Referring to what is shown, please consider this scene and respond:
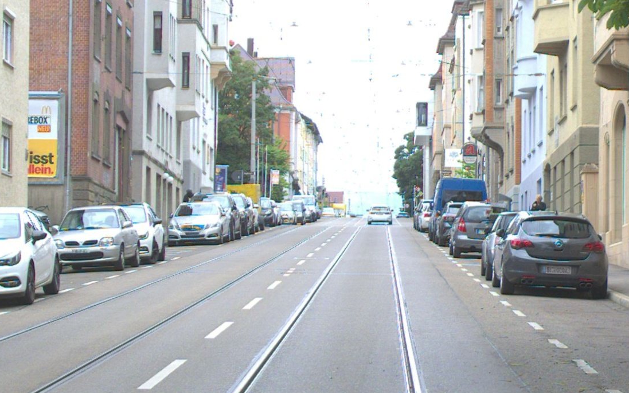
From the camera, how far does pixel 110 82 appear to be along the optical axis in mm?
65065

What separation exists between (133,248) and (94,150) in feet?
71.9

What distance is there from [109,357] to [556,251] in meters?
14.9

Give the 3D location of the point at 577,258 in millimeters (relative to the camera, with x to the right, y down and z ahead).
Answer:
(4395, 1028, 32717)

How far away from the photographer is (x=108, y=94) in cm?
6475

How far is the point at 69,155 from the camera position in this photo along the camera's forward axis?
6382cm

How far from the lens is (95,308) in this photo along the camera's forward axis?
88.5 ft

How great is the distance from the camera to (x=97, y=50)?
6414 cm

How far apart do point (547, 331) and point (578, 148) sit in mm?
35582

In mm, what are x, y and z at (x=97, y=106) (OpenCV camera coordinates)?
(-7002, -2877, 63989)

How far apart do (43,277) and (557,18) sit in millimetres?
32447

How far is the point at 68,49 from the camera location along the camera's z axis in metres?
64.1

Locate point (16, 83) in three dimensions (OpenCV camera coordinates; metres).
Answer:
(-7.35, -2.77, 48.96)

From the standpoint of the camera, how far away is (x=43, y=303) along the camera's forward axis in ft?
94.1

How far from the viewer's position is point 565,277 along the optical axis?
32695 millimetres

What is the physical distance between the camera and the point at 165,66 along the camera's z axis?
79.9 metres
